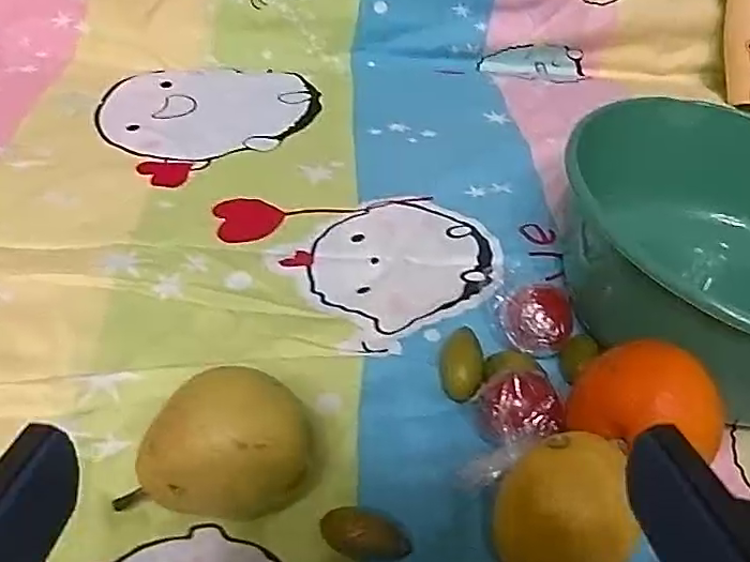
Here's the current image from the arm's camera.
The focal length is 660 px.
Input: Compared with panning right, does panning the camera left carry less or more chance of the green bowl @ [749, 248] blocking the middle of the view?
Output: Less
Input: Would a small pan to the left move the pear closer to the edge of the picture?
Output: No
Input: If I put my fingers on the left side of the yellow citrus, from the camera's view, are they between the yellow citrus and the pear?
Output: Yes
Input: Rotate the picture 90 degrees clockwise. Does the yellow citrus end up below or above the brown-green fruit @ [363, 532]?
Output: Below
